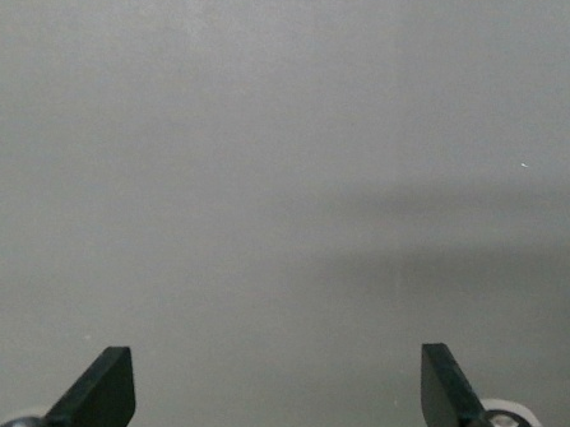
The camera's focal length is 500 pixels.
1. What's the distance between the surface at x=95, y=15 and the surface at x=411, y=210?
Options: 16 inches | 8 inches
16 inches
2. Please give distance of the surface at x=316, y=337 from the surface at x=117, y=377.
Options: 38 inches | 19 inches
19 inches
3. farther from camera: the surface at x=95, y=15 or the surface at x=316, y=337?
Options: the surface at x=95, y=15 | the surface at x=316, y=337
the surface at x=316, y=337
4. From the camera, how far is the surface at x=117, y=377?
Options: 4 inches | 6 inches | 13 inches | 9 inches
6 inches
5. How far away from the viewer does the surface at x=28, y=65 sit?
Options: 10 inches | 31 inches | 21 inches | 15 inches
21 inches
